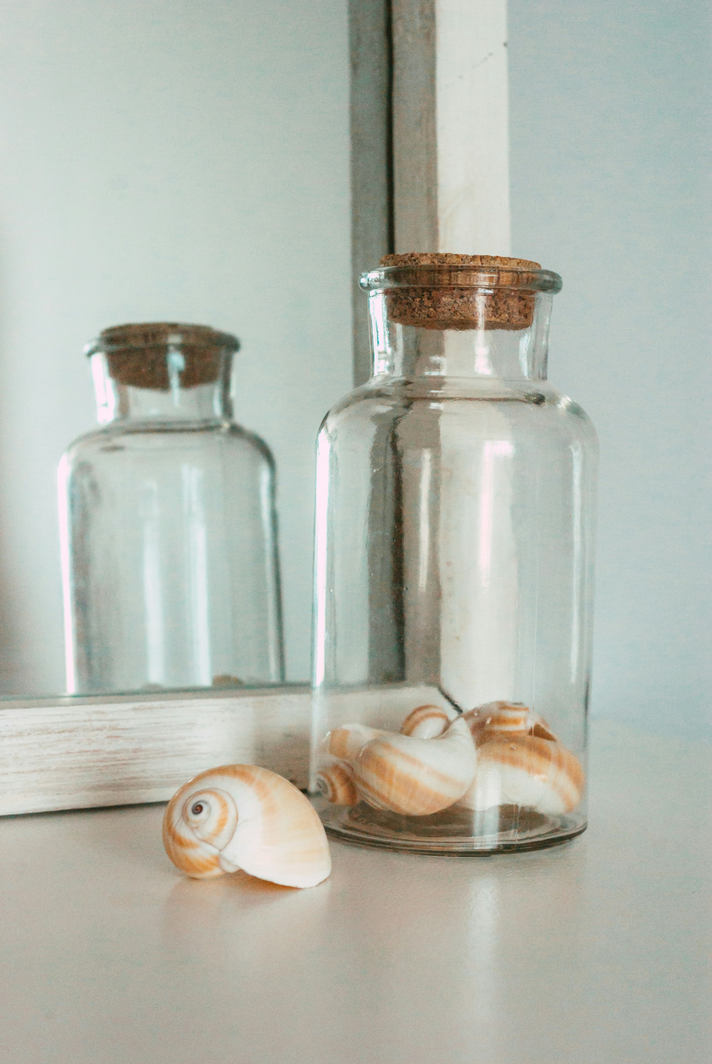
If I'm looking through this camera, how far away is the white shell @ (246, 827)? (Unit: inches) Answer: 13.1 in
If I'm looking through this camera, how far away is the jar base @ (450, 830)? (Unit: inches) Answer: 14.1 in
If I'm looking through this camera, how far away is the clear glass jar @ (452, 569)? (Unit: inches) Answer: 15.8 in
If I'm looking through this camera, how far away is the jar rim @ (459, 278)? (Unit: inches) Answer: 14.5 in
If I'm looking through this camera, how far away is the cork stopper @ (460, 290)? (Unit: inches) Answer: 14.7 in
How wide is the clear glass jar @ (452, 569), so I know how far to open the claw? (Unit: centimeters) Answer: 6.9 cm
